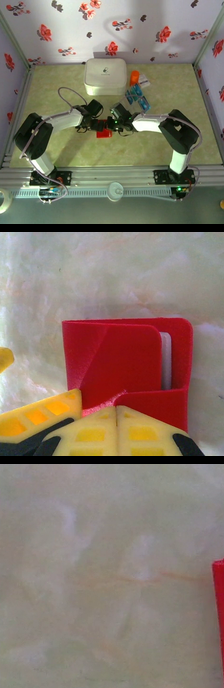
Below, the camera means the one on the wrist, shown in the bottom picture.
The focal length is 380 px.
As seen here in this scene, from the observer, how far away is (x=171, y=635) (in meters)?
0.097

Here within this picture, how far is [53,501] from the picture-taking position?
3.72 inches

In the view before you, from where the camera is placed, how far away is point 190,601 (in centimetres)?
9.6

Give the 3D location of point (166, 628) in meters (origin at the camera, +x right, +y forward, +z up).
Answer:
(0.014, 0.097, -0.014)

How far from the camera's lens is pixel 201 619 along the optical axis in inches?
3.81

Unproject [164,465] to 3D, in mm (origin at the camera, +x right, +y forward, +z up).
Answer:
(13, 93, 26)

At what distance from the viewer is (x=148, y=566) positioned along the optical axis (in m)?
0.096

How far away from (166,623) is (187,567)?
15 millimetres

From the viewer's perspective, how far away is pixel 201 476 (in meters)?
0.093

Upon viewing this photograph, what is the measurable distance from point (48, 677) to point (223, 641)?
0.047 m

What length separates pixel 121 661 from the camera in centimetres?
9.8

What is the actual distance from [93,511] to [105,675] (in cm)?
4.3

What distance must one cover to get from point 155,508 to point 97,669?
44 millimetres

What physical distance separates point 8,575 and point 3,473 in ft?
0.081

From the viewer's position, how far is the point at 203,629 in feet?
0.318

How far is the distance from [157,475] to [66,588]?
3.6 centimetres

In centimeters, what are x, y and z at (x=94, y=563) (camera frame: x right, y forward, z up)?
(-0.4, 9.6, 0.3)

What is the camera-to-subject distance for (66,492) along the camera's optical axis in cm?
9.4
